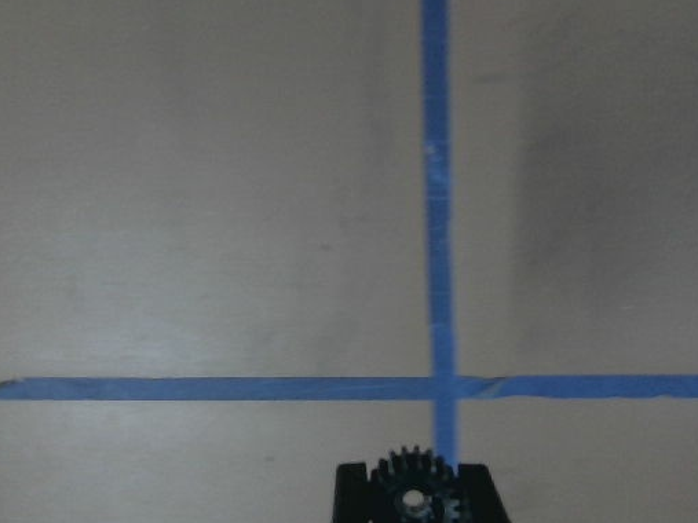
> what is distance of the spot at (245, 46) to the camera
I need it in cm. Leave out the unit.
23.9
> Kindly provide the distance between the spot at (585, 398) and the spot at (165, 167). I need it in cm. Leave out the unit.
18.9
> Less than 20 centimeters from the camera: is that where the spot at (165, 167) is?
No
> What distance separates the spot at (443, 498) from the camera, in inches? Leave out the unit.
5.4
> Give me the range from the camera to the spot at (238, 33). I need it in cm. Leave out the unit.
23.8
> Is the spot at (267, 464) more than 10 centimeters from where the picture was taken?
Yes
